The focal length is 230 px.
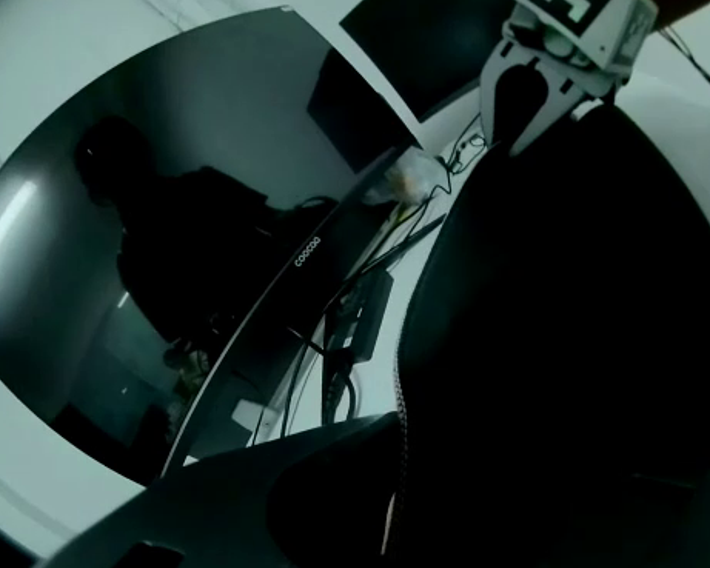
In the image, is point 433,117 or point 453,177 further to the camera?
point 433,117

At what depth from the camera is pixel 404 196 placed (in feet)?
1.444

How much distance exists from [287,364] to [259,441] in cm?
12.1

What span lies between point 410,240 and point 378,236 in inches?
5.06

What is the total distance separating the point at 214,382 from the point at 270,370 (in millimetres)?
121

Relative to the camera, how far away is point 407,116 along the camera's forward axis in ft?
1.573

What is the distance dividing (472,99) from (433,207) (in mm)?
475

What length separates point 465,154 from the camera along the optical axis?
1.563 ft

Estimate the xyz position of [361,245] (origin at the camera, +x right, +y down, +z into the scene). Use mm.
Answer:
(11, -73, 439)

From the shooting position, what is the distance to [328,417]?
0.213 meters

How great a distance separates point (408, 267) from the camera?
313 mm

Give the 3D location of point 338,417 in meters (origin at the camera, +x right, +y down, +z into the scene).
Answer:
(-0.021, 0.133, 0.214)

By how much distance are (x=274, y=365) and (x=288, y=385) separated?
36mm

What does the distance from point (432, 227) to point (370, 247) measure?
145mm

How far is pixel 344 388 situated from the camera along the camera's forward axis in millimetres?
235

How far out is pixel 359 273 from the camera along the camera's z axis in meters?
0.346

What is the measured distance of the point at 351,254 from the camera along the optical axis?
42.4cm

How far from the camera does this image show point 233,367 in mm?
228

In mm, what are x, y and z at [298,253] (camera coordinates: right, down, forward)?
(-65, -35, 269)
